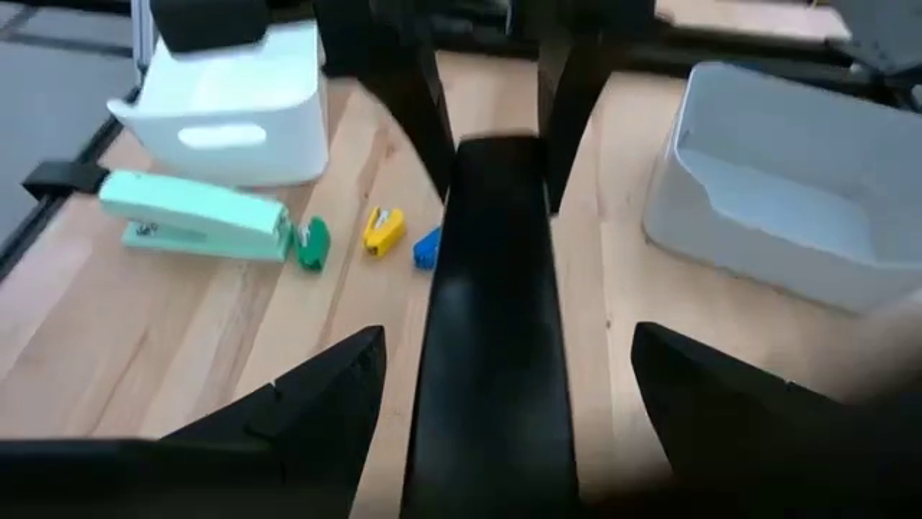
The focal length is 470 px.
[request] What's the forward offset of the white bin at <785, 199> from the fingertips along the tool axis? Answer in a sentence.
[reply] The gripper's remaining advance to be level with the white bin at <785, 199> is 0.297 meters.
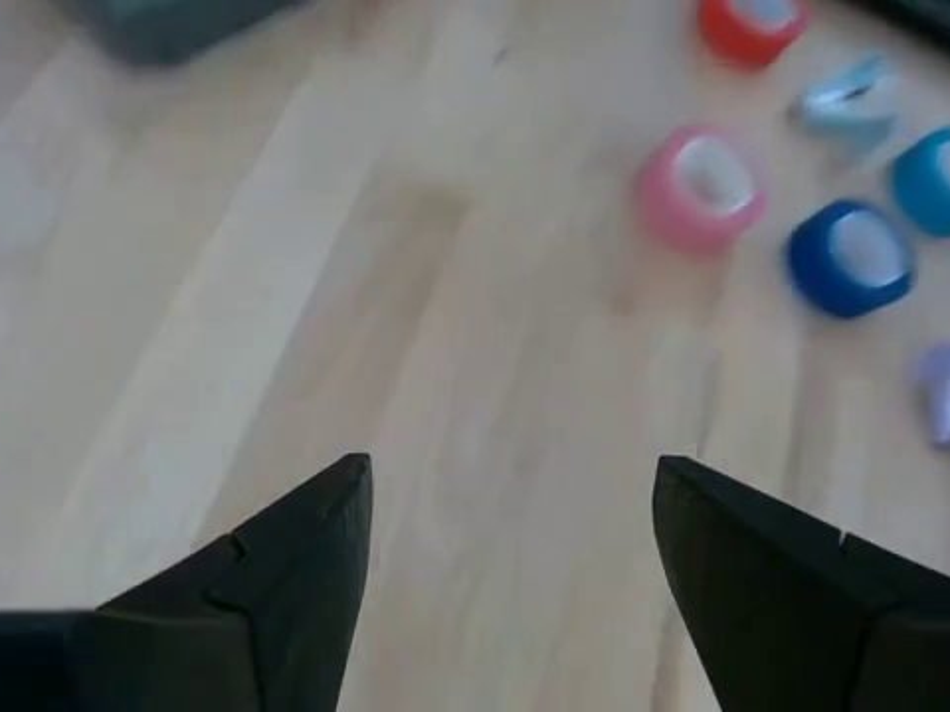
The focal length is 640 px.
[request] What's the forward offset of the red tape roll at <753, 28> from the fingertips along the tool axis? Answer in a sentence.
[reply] The gripper's remaining advance to be level with the red tape roll at <753, 28> is 0.315 meters.
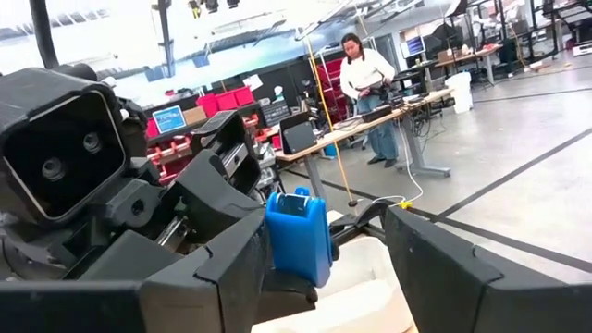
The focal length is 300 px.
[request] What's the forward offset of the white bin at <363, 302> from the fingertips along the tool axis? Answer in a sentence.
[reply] The gripper's remaining advance to be level with the white bin at <363, 302> is 0.279 meters.
